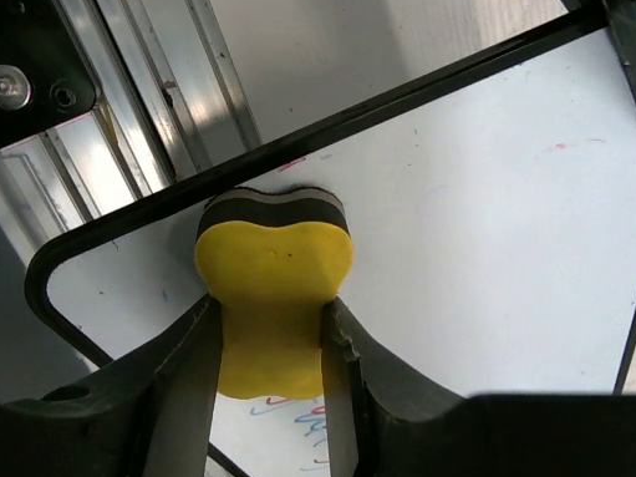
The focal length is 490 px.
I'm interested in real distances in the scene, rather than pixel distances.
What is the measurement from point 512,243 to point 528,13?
13.1 cm

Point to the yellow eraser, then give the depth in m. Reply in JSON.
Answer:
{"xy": [274, 274], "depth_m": 0.131}

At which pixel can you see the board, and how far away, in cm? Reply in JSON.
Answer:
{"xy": [479, 183], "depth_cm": 15.5}

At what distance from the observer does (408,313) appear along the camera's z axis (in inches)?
7.32

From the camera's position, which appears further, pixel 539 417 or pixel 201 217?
pixel 201 217

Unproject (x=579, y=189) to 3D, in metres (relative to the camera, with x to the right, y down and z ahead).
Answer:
(0.088, -0.016, 0.168)

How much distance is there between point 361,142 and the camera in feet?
0.44

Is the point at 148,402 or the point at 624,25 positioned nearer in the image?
the point at 148,402

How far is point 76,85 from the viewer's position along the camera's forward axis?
0.715 feet

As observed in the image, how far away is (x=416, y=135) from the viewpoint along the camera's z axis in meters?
0.14

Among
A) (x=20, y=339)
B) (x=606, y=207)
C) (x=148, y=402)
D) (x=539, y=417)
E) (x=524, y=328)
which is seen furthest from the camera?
(x=20, y=339)

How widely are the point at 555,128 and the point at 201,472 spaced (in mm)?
137

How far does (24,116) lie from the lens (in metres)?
0.22

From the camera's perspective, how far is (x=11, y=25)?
207 mm

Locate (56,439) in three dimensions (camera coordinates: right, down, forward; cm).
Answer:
(-2.5, 1.9, 4.4)

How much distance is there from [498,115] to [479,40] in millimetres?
122

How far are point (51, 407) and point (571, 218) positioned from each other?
0.567 feet

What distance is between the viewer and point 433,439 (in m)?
0.04

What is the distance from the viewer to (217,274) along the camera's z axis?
0.425 feet
